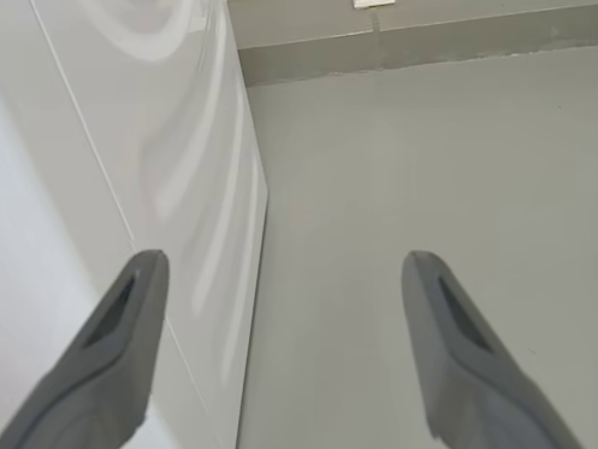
I need to know which is nearer the camera, the point at 290,218 or the point at 118,332.
Pretty sure it's the point at 118,332.
How much larger is the depth of the point at 249,86 than that of the point at 339,399? A rough figure will do.
55 cm farther.
Give me the depth of the point at 203,389. A rough figure will do.
It's roughly 46 cm from the lens.
So how far away from us is the point at 23,80 in this picture? A rough figure will do.
The depth is 25 cm.
How far away from the viewer does the point at 176,166 sit? A rough figure will do.
Depth: 44 cm.
Not the pixel distance, the real one: how far is the point at 339,399 from the point at 290,218? A rough figure will do.
Approximately 30 cm.
